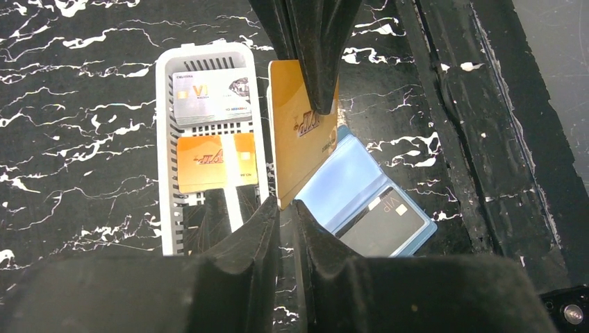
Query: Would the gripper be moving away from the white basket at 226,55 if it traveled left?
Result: no
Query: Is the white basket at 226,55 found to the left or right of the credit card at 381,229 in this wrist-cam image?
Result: left
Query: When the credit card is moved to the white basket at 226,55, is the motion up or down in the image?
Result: up
